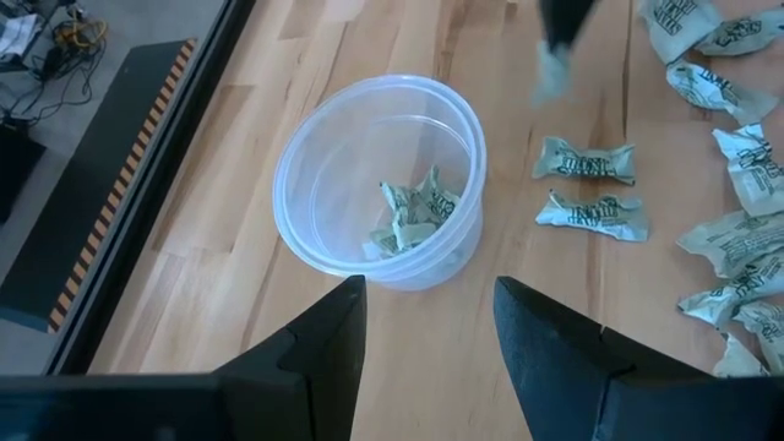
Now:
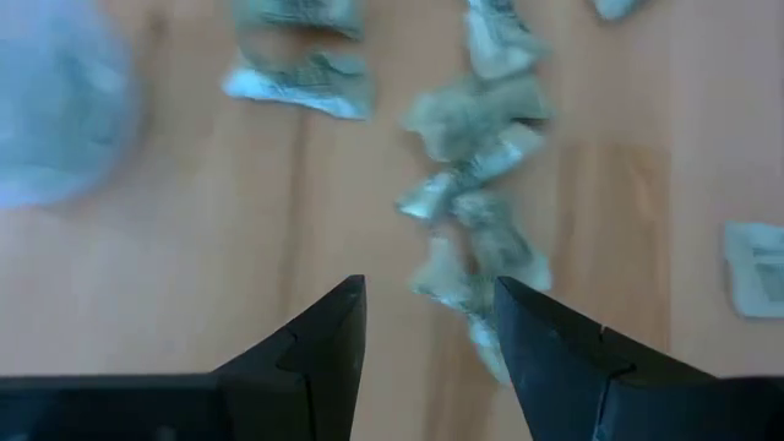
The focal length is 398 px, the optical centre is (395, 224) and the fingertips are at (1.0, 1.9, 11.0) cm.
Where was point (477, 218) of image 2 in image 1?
[765, 325]
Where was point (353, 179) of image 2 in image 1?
[637, 286]
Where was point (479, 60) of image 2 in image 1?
[747, 202]
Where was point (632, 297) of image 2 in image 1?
out of view
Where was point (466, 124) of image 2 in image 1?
[745, 250]
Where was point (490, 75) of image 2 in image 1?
[759, 213]
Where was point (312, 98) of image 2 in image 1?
[600, 225]
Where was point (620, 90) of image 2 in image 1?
out of view
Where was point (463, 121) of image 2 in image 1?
[742, 248]
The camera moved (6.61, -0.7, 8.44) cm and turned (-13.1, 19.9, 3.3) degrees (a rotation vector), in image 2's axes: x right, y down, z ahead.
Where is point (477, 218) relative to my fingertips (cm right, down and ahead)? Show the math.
In image 1: (765, 325)
Lens distortion: small
Without the rotation = (765, 325) rotated by (13.1, -19.9, -3.3) degrees = (561, 207)
Parallax in x = 561 - 477 = 84 px
Pixels from centre = 561 - 395 = 166 px
Depth = (focal length * move right - pixels from centre * move ahead) / parallax = (398 * 6.61 - 166 * 8.44) / 84 = (2630.78 - 1401.04) / 84 = 1229.74 / 84 = 14.6 cm
Right of the camera = (x - centre x) * depth / focal length = (477 - 395) * 14.6 / 398 = 3.0 cm
Down from the camera = (y - centre y) * depth / focal length = (218 - 224) * 14.6 / 398 = -0.2 cm
Offset = (right, down, depth) - fingertips = (3.0, -0.2, 14.6) - (1.0, 1.9, 11.0) = (2.0, -2.1, 3.6) cm
Would closing now pinch that exact spot? no
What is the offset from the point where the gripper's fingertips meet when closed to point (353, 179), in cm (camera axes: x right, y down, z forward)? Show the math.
In image 1: (637, 286)
Lens distortion: small
Without the rotation = (637, 286) rotated by (13.1, -19.9, -3.3) degrees = (474, 183)
Parallax in x = 474 - 353 = 121 px
Pixels from centre = 474 - 395 = 79 px
Depth = (focal length * move right - pixels from centre * move ahead) / parallax = (398 * 6.61 - 79 * 8.44) / 121 = (2630.78 - 666.76) / 121 = 1964.02 / 121 = 16.2 cm
Right of the camera = (x - centre x) * depth / focal length = (353 - 395) * 16.2 / 398 = -1.7 cm
Down from the camera = (y - centre y) * depth / focal length = (179 - 224) * 16.2 / 398 = -1.8 cm
Offset = (right, down, depth) - fingertips = (-1.7, -1.8, 16.2) - (1.0, 1.9, 11.0) = (-2.7, -3.7, 5.2) cm
Would closing now pinch that exact spot? no
